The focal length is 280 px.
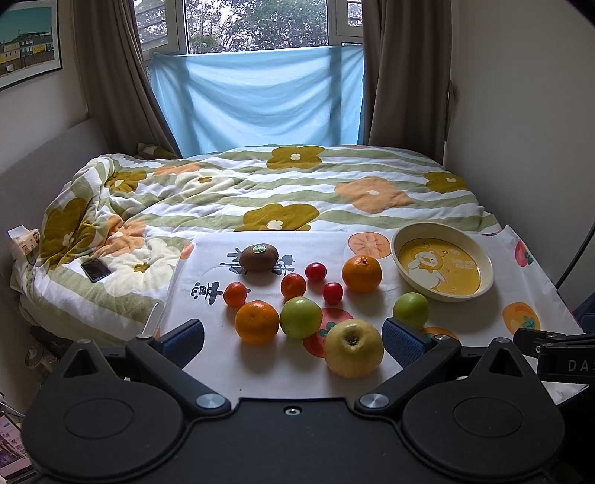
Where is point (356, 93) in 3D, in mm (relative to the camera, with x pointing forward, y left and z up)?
(1481, -395, 1026)

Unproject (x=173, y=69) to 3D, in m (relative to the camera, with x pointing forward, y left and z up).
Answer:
(1.311, 0.744, 1.175)

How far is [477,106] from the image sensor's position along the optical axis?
3.310 ft

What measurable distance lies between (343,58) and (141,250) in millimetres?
1507

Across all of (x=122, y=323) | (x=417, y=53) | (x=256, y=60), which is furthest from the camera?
(x=256, y=60)

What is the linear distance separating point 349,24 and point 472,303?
65.01 inches

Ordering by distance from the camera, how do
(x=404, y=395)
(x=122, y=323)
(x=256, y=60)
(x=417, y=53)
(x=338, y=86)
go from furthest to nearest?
(x=338, y=86), (x=256, y=60), (x=417, y=53), (x=122, y=323), (x=404, y=395)

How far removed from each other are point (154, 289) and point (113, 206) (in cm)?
55.9

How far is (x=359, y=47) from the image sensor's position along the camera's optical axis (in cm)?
127.0

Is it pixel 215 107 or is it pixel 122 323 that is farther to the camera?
pixel 215 107

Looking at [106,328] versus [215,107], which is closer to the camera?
[106,328]

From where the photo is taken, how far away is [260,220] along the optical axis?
933 mm

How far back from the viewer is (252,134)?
1.63 meters

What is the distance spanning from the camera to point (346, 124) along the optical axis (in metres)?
1.62

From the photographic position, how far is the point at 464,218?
34.03 inches

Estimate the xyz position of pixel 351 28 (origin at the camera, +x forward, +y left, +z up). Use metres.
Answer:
(1.193, -0.350, 1.354)

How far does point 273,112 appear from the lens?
1.55 meters

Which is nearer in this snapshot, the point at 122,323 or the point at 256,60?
the point at 122,323

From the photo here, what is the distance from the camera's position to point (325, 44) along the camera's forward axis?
1.29 meters

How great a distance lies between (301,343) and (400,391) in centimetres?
30.8

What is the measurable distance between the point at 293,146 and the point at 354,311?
3.887 feet

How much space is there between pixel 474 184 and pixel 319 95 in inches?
40.94

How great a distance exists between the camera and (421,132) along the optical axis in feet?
4.74
